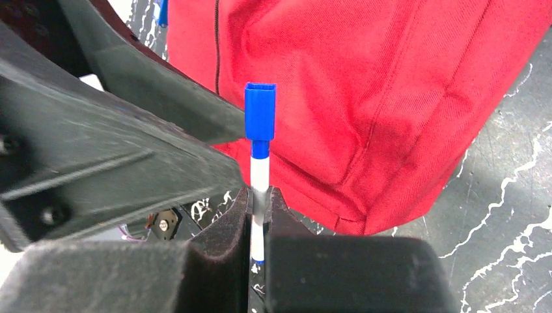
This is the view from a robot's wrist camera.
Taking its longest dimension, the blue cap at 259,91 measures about 3 cm.
